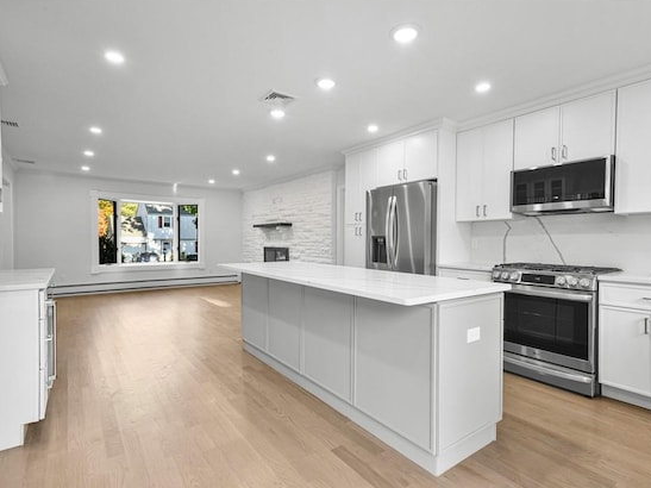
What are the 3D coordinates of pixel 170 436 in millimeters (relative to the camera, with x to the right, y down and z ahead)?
(-929, 1155, 2157)

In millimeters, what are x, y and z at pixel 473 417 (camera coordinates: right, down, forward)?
(805, 946, 1970)

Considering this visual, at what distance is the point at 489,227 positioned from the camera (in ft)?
13.5

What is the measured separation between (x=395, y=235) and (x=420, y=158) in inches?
36.1

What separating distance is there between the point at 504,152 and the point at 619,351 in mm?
2016

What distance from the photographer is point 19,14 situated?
2.07 meters

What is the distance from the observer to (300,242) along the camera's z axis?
7408 millimetres

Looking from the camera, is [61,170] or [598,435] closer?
[598,435]

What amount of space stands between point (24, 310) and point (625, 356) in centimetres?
395

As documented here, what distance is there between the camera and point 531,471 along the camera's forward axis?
1837mm

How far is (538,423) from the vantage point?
7.70 feet

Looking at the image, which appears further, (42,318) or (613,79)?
(613,79)

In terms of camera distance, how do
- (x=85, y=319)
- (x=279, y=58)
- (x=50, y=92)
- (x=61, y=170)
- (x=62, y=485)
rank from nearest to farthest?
(x=62, y=485), (x=279, y=58), (x=50, y=92), (x=85, y=319), (x=61, y=170)

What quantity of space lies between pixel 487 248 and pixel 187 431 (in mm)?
3492

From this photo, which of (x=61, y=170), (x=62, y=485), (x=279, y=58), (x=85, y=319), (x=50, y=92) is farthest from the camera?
(x=61, y=170)

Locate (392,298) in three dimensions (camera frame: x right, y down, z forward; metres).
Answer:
(0.32, 0.26, 1.73)

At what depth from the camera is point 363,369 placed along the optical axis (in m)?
2.23

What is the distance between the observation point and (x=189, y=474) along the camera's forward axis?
180 cm

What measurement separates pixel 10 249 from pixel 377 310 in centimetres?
705

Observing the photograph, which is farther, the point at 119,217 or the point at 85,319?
the point at 119,217

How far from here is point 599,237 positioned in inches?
129

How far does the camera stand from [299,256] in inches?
294

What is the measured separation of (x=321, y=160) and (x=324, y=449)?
4.67 metres
